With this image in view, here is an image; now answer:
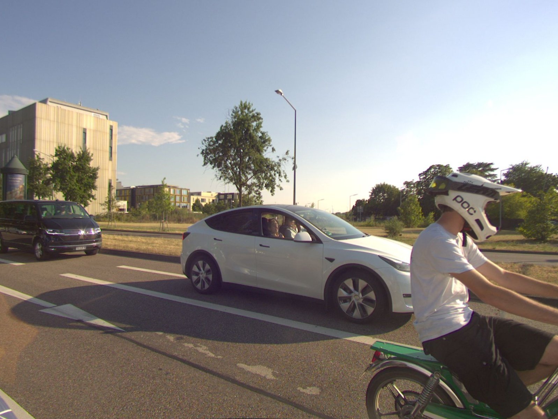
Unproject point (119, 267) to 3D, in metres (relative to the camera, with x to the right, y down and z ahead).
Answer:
(-4.43, 1.57, 9.35)

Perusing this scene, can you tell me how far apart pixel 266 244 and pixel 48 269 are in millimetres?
6971

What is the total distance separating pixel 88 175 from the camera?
154 feet

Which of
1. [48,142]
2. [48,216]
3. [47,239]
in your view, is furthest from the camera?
[48,142]

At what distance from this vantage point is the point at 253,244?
564 cm

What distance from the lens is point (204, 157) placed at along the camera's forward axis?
29.4m

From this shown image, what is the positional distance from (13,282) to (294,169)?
2072cm

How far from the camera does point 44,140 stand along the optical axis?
67888 mm

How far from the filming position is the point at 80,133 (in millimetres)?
74192

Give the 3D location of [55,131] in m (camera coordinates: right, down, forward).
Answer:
(-46.98, -15.99, 69.71)

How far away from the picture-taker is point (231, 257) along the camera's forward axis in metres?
5.87

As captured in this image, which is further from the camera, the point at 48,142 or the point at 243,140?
the point at 48,142

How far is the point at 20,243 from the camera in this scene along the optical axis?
11.2 meters

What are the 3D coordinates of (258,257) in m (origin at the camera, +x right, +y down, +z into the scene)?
(-0.32, 0.74, 5.53)

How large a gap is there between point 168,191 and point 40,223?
24571 mm

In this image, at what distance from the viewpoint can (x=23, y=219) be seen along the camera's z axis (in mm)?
10562

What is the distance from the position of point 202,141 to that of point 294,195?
26.7 feet

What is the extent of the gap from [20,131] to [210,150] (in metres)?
65.6

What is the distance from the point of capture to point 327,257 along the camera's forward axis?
478 cm

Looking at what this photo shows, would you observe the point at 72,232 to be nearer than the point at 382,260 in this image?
No

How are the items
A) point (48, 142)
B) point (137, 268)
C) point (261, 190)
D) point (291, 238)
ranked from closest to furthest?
point (291, 238), point (137, 268), point (261, 190), point (48, 142)

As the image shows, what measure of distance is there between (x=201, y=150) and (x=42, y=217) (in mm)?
17855
